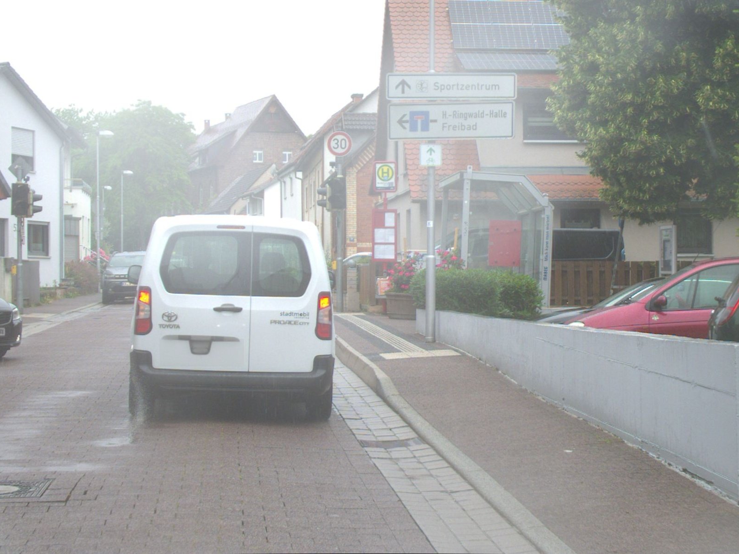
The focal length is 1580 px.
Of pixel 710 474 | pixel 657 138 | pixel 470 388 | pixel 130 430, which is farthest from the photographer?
pixel 657 138

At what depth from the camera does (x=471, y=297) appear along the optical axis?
22389 mm

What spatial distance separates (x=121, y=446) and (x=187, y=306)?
1249mm

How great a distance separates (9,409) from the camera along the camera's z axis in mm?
14360

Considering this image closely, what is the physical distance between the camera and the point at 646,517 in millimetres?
8702

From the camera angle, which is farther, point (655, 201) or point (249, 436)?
point (655, 201)

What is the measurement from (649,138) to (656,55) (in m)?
1.48

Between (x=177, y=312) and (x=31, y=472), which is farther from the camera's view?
(x=177, y=312)

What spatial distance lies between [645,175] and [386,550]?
1796 centimetres

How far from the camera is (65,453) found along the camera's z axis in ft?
37.4

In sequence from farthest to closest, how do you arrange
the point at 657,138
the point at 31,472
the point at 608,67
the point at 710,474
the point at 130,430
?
the point at 608,67, the point at 657,138, the point at 130,430, the point at 31,472, the point at 710,474

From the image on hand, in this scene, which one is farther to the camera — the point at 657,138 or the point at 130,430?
the point at 657,138

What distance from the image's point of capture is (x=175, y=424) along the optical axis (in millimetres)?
13165

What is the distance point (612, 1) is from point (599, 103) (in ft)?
7.58

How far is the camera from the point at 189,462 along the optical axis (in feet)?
35.7

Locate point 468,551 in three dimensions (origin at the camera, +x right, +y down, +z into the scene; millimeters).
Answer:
(506, 1400, 8111)

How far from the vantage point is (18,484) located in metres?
10.1

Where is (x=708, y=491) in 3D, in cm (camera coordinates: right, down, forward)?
(201, 127, 942)

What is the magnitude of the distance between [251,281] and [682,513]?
16.9ft

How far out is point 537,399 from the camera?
567 inches

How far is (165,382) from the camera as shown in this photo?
12.9 meters

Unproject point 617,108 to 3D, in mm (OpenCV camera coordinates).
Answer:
(3962, -2684, 25337)

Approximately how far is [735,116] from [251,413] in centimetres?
1304
